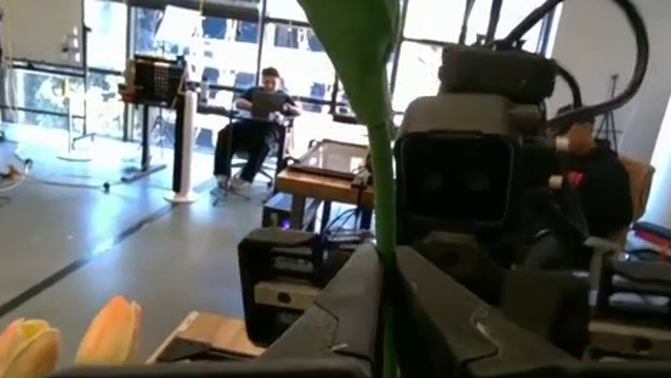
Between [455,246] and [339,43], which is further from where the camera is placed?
[455,246]

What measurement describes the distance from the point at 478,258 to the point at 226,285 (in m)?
2.676

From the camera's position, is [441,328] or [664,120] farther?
[664,120]

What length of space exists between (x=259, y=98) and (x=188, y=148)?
797 millimetres

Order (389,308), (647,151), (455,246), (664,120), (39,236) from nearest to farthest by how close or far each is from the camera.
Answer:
1. (389,308)
2. (455,246)
3. (39,236)
4. (664,120)
5. (647,151)

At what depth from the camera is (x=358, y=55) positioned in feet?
0.267

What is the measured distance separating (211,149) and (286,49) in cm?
125.3

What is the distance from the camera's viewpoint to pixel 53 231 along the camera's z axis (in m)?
3.086

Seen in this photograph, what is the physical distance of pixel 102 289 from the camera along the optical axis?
2484 millimetres

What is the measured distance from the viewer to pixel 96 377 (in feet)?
0.116

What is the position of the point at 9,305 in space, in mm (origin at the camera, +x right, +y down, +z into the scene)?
(-1566, 560, 2230)

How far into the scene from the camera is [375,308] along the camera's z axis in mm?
74

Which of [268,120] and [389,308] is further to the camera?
[268,120]

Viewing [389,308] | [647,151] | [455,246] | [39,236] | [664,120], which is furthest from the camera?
[647,151]

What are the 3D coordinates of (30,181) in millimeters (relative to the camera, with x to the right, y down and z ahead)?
(-2580, -67, 3939)

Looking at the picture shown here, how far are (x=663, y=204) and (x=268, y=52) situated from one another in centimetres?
386.2

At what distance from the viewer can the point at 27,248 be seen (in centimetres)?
281.9

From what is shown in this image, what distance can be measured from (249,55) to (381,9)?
493.1 cm

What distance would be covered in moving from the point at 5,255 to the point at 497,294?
10.524 feet

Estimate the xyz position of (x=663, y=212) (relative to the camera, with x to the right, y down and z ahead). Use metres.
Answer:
(2.798, 0.201, 3.869)

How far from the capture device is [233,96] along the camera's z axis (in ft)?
14.995

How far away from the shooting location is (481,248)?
19.1cm

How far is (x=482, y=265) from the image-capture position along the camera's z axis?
18.6cm
